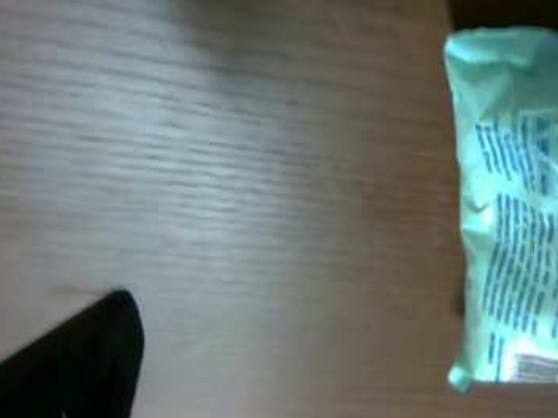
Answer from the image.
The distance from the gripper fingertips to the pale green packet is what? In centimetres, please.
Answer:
Approx. 6.6 centimetres.
